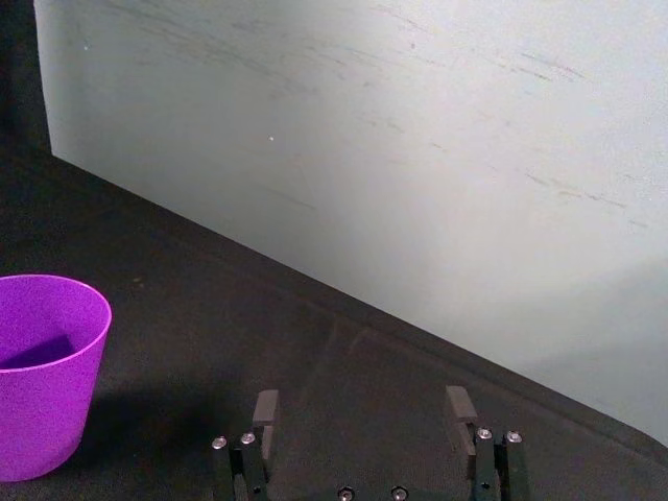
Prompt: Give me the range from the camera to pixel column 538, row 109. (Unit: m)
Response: Roughly 0.573 m

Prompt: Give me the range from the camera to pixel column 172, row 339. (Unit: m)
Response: Roughly 0.311 m

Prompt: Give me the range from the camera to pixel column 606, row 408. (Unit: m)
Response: Roughly 0.705 m

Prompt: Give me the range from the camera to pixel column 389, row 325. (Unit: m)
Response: Roughly 0.405 m

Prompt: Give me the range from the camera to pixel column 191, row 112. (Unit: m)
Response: Roughly 0.746 m

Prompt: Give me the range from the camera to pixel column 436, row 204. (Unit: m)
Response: Roughly 0.666 m

